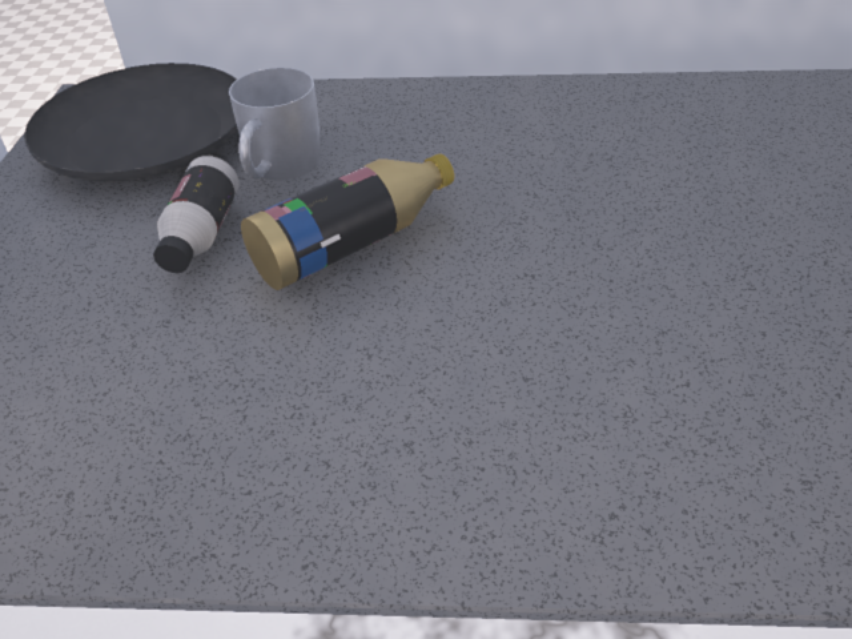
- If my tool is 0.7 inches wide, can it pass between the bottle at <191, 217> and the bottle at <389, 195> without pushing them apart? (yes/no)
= Yes
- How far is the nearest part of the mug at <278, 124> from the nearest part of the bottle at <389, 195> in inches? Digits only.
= 3.2
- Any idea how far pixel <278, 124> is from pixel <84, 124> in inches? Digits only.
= 10.9
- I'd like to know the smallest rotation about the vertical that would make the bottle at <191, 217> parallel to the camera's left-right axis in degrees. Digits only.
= 84
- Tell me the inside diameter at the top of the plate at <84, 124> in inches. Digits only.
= 8.9
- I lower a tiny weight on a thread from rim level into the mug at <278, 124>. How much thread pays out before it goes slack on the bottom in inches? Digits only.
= 3.1
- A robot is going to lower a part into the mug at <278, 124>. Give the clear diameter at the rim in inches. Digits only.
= 3.1
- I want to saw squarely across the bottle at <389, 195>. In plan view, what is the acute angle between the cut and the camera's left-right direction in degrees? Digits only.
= 55
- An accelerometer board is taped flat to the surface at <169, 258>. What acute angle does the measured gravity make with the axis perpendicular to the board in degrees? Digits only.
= 90
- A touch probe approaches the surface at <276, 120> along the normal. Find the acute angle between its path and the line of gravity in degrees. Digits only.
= 89
